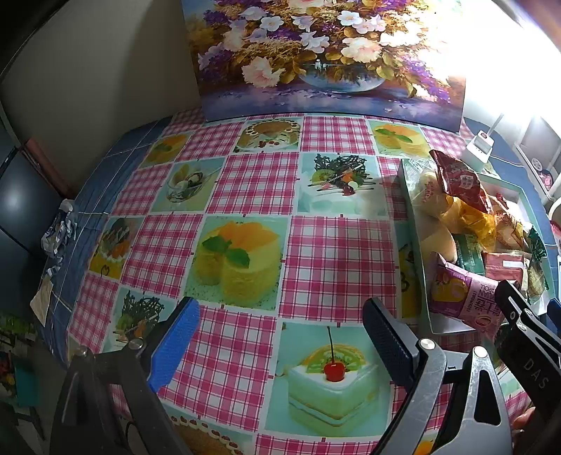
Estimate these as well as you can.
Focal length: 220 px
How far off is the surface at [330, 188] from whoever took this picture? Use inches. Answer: about 11.0 inches
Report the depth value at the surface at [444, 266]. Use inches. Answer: about 6.3 inches
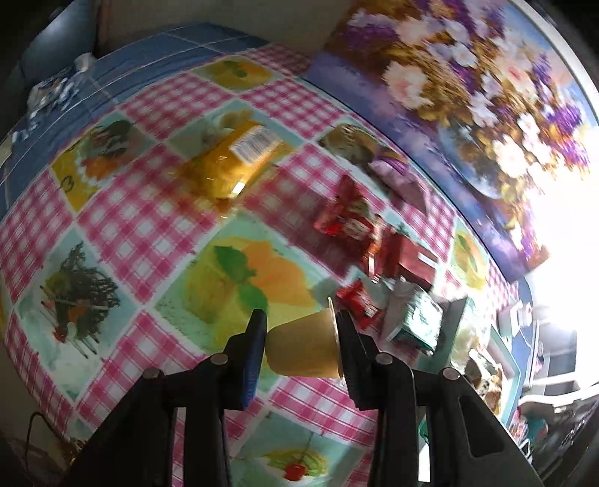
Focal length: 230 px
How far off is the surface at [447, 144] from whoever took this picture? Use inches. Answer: about 11.0 inches
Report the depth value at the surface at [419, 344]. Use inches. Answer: about 7.8 inches
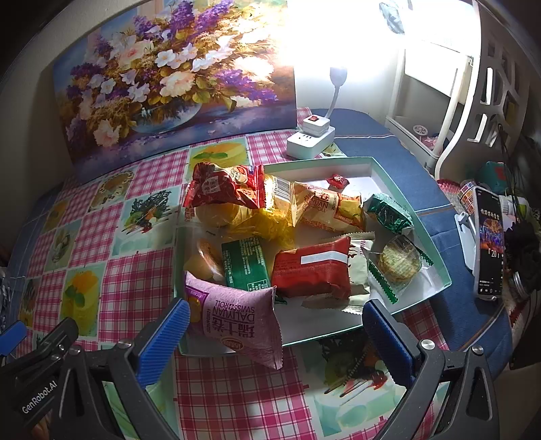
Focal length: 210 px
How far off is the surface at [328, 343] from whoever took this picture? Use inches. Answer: about 7.1 inches
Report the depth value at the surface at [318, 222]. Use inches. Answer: about 9.4 inches
